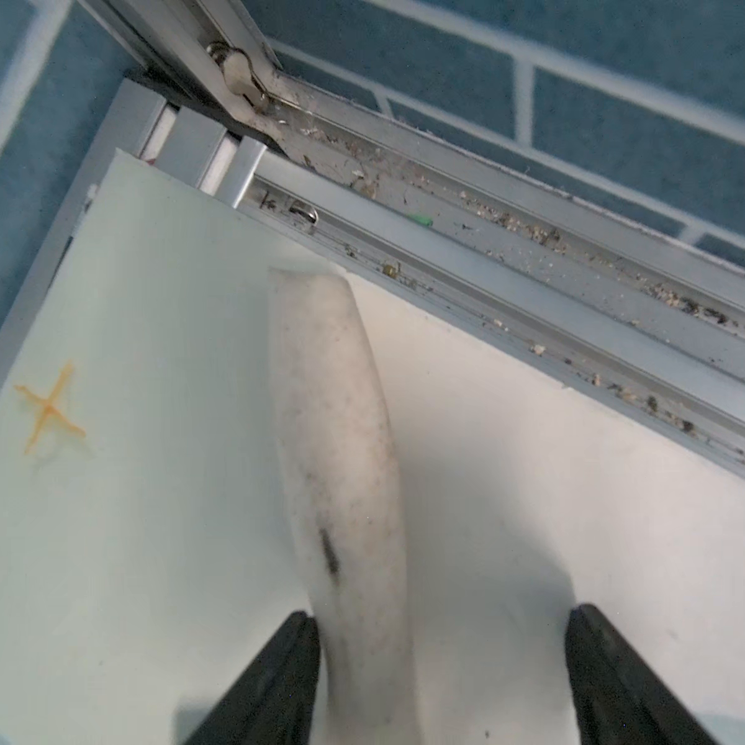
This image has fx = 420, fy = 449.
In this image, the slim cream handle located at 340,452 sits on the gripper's left.
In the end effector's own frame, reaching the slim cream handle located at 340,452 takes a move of 1.9 cm left, 3.8 cm up and 0.8 cm forward.
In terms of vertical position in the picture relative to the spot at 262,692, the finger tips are further up.
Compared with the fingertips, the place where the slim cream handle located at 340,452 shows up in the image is higher.
